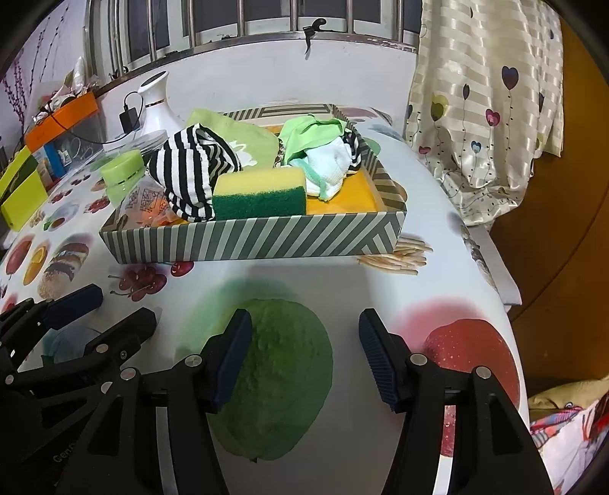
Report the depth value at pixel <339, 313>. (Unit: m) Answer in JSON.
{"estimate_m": 0.129}
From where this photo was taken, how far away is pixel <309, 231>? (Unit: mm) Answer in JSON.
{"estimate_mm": 137}
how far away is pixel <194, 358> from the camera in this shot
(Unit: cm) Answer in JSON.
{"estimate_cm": 7.3}
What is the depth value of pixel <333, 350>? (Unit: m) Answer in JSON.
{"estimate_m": 0.115}
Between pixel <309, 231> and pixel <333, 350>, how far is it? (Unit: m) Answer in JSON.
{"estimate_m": 0.068}
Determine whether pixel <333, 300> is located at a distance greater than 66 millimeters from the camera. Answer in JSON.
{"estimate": true}
